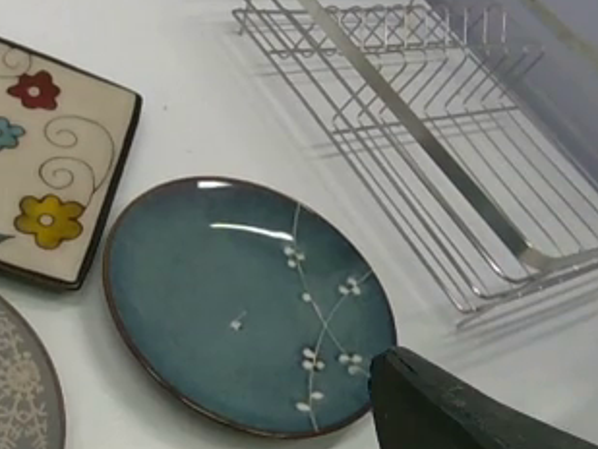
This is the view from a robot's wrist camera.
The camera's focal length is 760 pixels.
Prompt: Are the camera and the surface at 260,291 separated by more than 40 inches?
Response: no

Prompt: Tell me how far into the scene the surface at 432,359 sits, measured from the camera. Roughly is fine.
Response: 23 inches

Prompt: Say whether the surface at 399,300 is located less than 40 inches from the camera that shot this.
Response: yes

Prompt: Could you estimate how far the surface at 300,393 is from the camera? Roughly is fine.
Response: 19 inches

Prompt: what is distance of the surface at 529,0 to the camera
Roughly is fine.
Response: 34 inches

